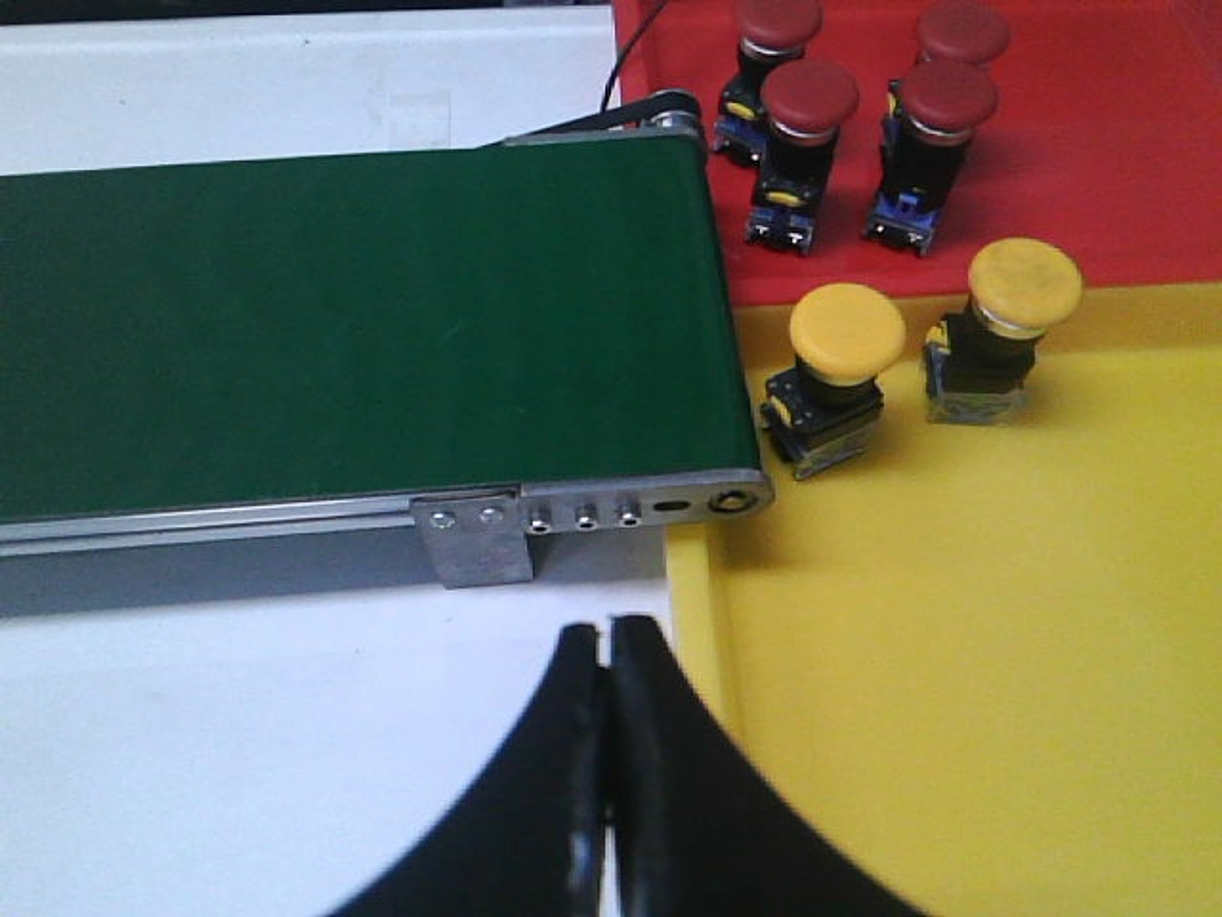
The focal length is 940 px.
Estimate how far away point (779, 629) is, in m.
0.337
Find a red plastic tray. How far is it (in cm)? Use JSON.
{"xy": [1096, 161], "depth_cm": 45.5}
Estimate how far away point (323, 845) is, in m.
0.304
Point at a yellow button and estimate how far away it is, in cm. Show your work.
Location: (846, 329)
Edge pixels: (809, 292), (884, 368)
Apparent span = √((884 − 809)² + (368 − 292)²) = 107 px
True span ≈ 3.6 cm
Depth = focal length × true span ÷ apparent span = 940 × 3.6 ÷ 107 = 31.6 cm
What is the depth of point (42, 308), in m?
0.325
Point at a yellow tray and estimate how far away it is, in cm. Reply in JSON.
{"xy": [957, 644], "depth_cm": 33.3}
